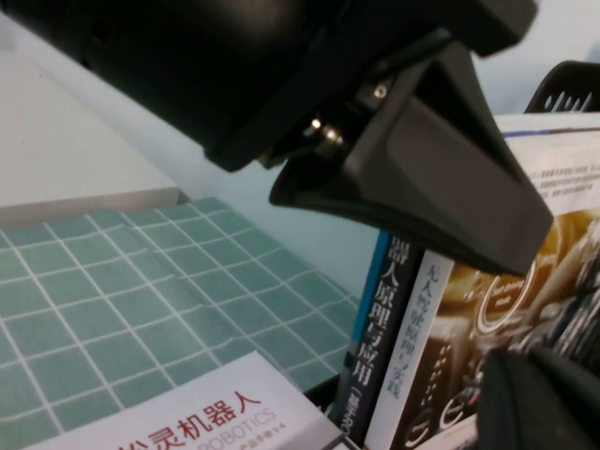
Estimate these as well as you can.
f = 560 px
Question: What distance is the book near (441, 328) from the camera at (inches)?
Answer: I'd say 8.5 in.

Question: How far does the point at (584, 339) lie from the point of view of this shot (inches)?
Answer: Depth: 11.9 in.

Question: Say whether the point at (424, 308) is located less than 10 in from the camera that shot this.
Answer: Yes.

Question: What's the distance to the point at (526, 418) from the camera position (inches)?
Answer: Somewhere near 3.3 in.

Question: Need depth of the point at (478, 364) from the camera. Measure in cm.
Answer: About 25.3 cm from the camera.

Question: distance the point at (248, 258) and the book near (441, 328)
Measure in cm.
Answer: Roughly 37.5 cm in a straight line.

